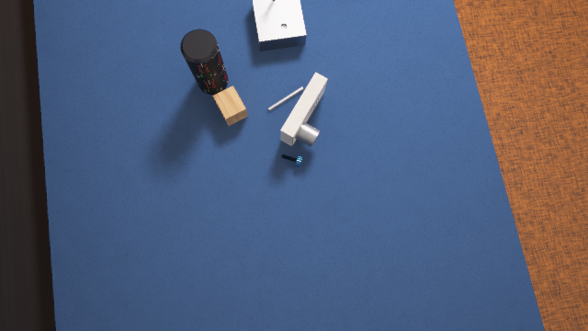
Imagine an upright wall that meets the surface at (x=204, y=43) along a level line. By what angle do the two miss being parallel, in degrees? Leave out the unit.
90
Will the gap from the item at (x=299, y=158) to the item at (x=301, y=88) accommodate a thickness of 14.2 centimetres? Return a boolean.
false
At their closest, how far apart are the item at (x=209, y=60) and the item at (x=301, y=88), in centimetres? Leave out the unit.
8.1
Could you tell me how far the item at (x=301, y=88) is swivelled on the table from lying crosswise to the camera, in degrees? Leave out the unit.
34
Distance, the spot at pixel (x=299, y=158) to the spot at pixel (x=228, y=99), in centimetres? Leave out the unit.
15.2
